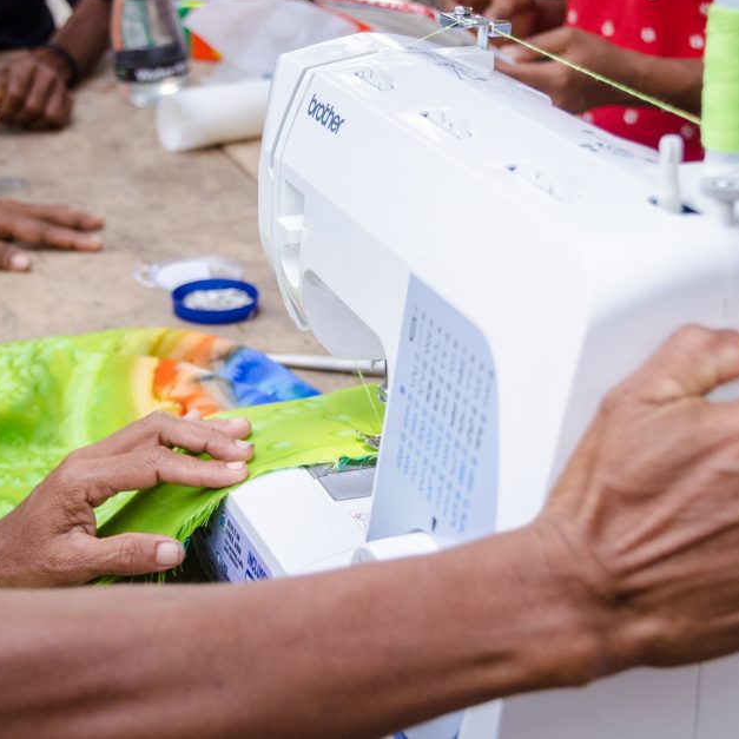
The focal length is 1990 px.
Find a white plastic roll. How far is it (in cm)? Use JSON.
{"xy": [212, 116], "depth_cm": 198.1}
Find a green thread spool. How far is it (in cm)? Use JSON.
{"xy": [733, 74], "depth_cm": 92.2}
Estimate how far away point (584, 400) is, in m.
0.934
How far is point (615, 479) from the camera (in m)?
0.917
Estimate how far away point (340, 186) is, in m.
1.149
